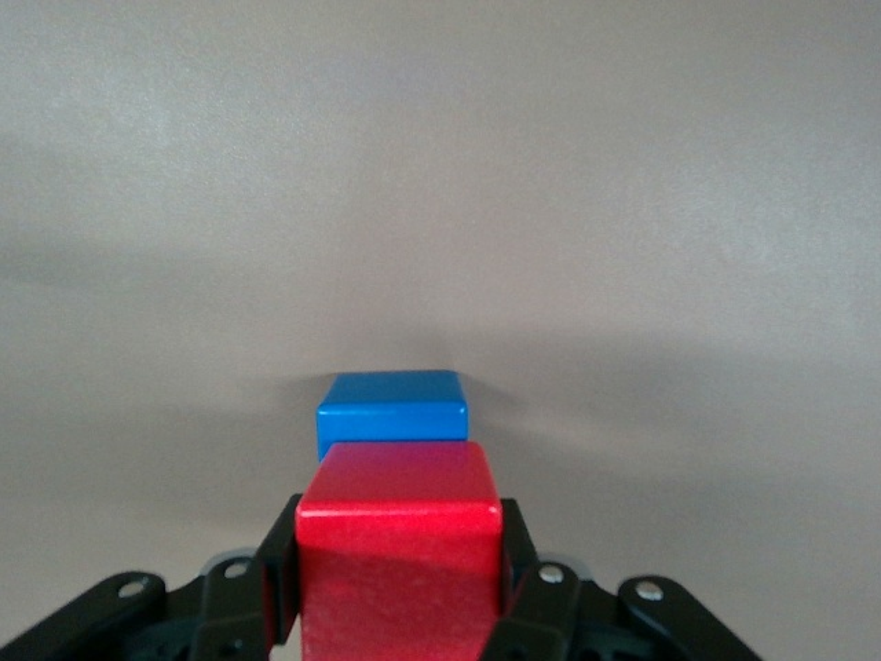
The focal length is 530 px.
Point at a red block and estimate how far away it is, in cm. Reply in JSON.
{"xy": [399, 519], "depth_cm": 12.7}
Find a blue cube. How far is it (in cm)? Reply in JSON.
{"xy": [368, 405], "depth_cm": 17.1}
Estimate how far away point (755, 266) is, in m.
0.217
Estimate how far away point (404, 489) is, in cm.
13.5
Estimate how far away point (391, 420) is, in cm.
17.1
